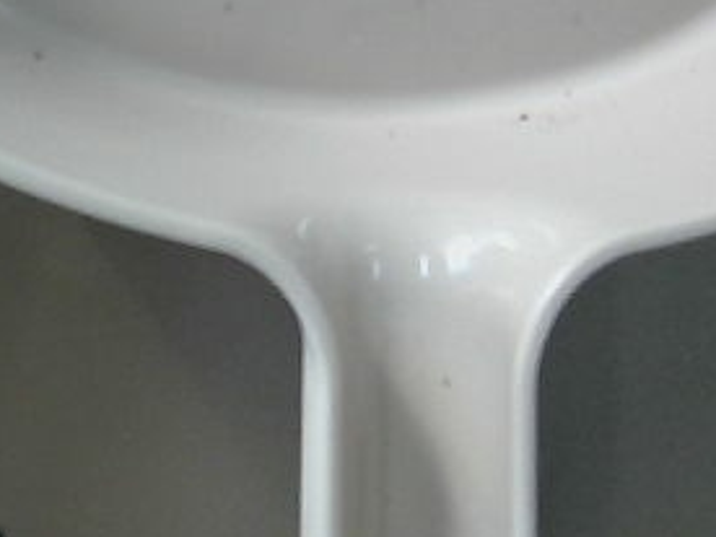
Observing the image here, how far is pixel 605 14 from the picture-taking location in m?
0.207

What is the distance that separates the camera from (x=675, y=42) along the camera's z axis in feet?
0.686

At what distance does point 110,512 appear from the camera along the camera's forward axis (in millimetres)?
216

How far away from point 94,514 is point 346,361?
0.083 m

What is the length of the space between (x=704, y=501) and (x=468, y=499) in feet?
0.317

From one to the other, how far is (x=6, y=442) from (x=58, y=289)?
30mm

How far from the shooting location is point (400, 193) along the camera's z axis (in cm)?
17.6

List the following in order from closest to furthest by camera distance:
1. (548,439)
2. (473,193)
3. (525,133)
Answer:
(473,193) → (525,133) → (548,439)

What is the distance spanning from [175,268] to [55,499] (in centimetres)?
4.8

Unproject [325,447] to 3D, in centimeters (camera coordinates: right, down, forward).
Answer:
(-0.4, 2.2, 14.8)

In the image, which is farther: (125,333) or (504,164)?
(125,333)

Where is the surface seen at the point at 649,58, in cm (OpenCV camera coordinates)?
(4.9, -3.6, 20.9)

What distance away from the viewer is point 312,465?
149mm

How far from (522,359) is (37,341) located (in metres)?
0.092

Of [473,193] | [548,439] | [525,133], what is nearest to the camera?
[473,193]

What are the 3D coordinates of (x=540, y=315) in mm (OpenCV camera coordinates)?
(24, 6, 162)

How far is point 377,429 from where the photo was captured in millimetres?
156

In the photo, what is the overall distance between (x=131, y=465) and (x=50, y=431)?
16 mm

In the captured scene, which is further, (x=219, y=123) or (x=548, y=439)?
(x=548, y=439)

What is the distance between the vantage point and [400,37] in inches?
7.95

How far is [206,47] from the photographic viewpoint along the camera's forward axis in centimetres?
19.7

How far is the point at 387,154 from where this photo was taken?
190 millimetres
